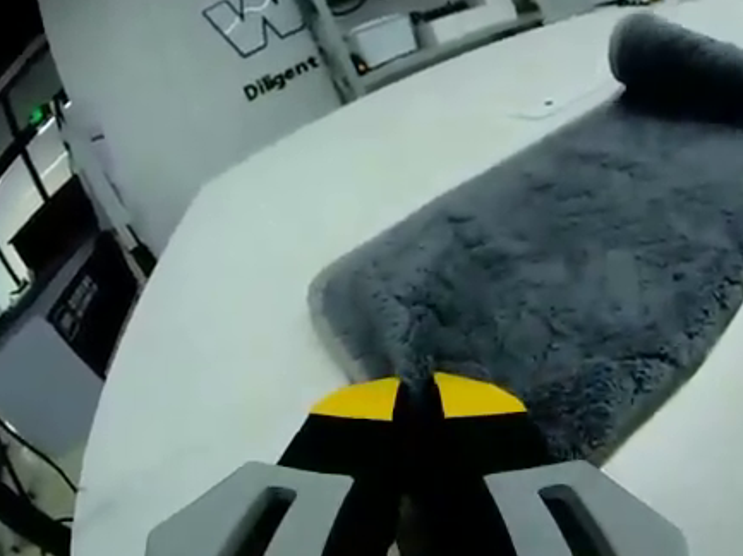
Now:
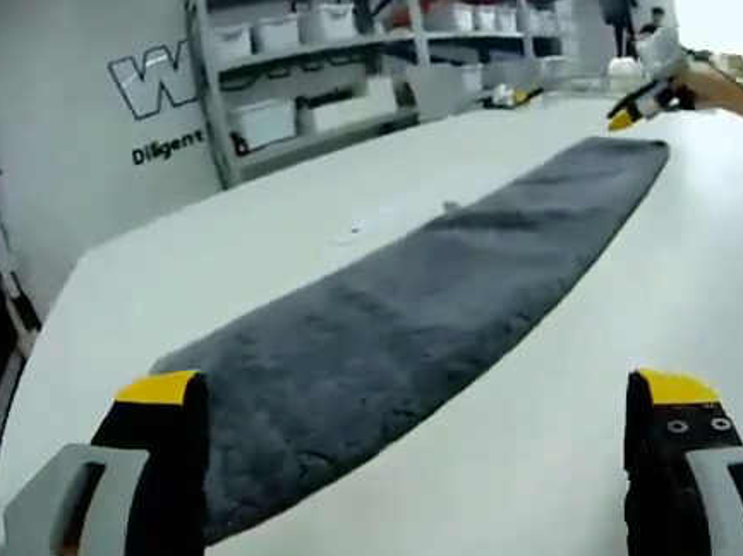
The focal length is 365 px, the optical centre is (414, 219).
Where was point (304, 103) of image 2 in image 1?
[419, 18]
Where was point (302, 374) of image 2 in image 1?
[570, 253]
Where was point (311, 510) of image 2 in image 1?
[635, 467]
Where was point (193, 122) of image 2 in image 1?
[304, 50]
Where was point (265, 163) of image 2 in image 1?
[389, 77]
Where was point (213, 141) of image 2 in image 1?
[329, 64]
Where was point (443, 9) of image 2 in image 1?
out of view
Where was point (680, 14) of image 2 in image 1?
out of view
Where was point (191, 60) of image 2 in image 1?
out of view
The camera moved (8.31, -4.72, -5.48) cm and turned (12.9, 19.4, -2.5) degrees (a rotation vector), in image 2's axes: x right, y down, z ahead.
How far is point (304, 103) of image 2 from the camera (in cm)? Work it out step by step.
In image 1: (419, 18)
Lens distortion: too large to triangulate
Depth ≈ 263.1 cm
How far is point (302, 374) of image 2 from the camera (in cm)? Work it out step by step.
In image 1: (570, 253)
Lens distortion: too large to triangulate
Depth ≈ 20.5 cm
